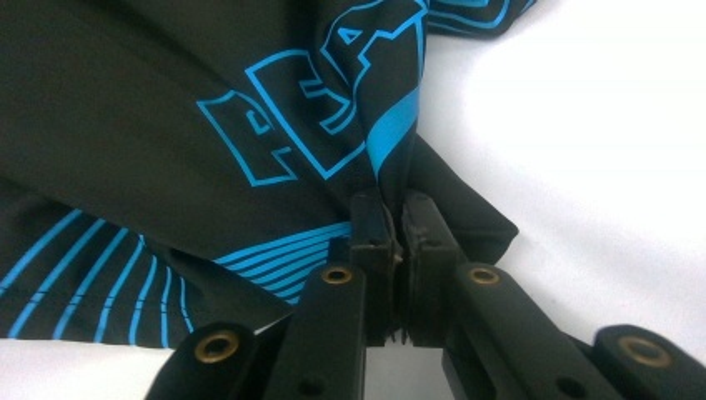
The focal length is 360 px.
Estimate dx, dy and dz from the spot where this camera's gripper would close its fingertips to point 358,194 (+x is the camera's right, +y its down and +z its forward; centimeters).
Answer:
(-0.7, -0.8, 0.1)

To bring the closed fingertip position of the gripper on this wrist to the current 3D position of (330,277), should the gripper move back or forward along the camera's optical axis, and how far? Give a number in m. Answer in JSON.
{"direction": "back", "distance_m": 0.038}

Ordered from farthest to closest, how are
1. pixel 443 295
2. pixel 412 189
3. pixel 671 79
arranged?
pixel 671 79
pixel 412 189
pixel 443 295

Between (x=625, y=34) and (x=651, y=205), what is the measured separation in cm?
7.0

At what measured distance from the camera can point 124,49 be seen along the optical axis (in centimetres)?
12.9

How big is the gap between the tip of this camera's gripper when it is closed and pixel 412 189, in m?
0.014

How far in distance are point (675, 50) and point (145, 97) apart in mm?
198

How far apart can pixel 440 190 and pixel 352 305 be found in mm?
58

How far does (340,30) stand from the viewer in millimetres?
120

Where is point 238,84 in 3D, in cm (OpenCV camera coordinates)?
(-4.0, -4.1, 12.8)

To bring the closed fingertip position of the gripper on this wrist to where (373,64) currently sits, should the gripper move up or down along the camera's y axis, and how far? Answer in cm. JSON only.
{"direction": "up", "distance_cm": 4.8}

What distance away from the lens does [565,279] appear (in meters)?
0.119

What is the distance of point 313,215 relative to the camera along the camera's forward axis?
12.5 centimetres

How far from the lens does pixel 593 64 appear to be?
139mm

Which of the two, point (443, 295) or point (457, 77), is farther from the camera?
point (457, 77)

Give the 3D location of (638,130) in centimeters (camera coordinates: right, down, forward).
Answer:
(10.3, -2.5, 13.0)

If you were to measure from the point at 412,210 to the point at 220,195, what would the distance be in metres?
0.067

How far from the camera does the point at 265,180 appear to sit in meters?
0.124

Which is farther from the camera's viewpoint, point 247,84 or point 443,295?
point 247,84

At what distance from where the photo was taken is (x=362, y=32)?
0.117m

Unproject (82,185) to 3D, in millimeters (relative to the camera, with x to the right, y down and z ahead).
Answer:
(-89, -5, 118)

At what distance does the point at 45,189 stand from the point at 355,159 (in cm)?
10.2

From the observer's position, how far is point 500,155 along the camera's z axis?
13.0 cm

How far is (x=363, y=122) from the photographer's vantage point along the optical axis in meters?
0.112

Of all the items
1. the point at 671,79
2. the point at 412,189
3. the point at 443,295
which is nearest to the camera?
the point at 443,295

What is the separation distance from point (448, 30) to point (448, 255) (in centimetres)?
10.8
